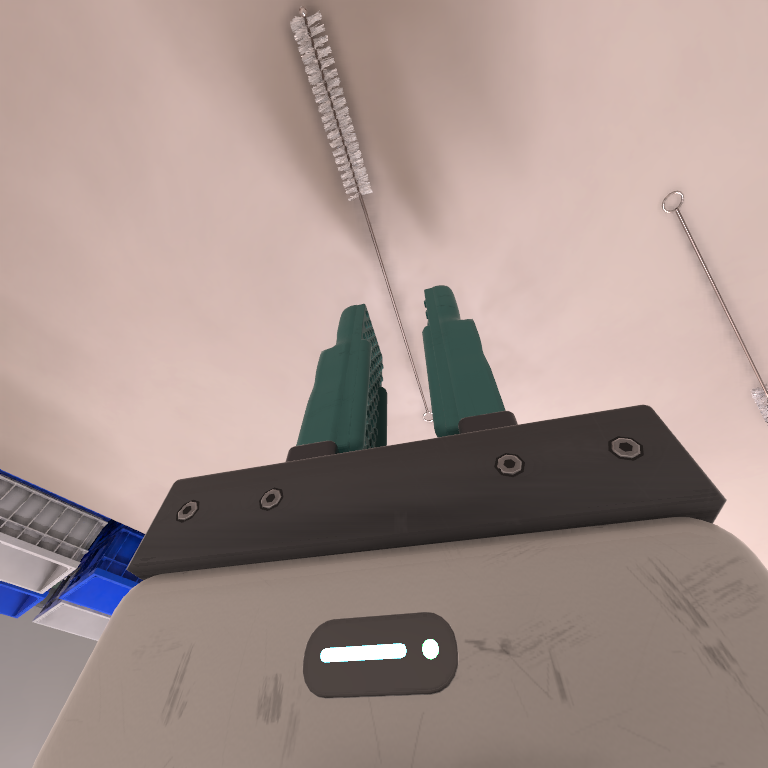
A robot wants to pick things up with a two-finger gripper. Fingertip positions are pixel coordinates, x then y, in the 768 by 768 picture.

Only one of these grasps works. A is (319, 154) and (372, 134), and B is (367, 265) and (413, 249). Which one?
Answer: A

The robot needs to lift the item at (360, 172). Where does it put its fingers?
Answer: [[301, 171], [398, 139]]

